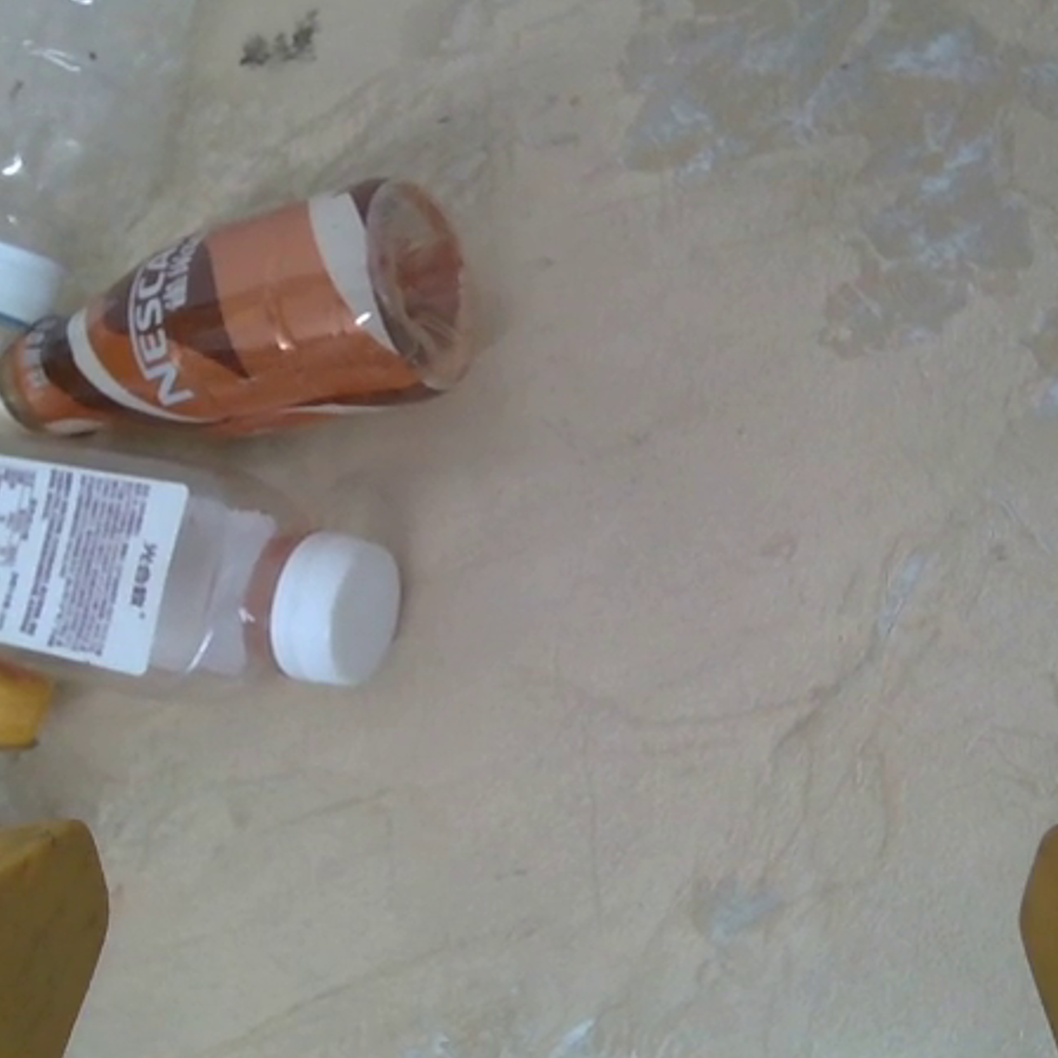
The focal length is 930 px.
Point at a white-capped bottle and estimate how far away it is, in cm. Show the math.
Pixel: (72, 560)
Edge pixels: (105, 677), (143, 458)
Size in the image = √((143 − 105)² + (677 − 458)²) = 222 px
Actual size ≈ 6.0 cm
Distance = focal length × actual size ÷ size in the image = 930 × 6.0 ÷ 222 = 25.1 cm
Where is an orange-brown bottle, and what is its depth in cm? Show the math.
Pixel: (303, 312)
Edge pixels: (195, 234), (234, 431)
Size in the image = √((234 − 195)² + (431 − 234)²) = 201 px
Actual size ≈ 5.3 cm
Distance = focal length × actual size ÷ size in the image = 930 × 5.3 ÷ 201 = 24.5 cm
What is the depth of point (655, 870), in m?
0.24
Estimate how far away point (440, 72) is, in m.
0.30
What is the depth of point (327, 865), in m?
0.27
